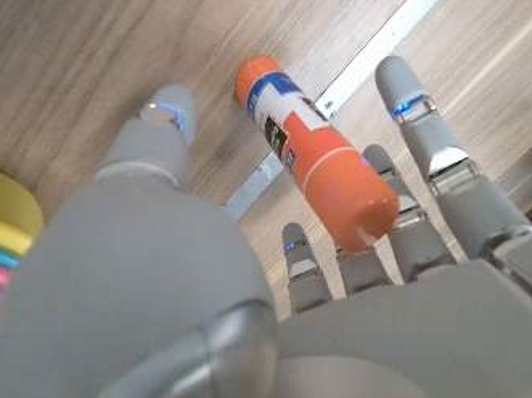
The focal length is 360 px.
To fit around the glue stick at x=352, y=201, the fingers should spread 2.4 cm.
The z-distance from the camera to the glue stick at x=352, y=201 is 11.4 cm.
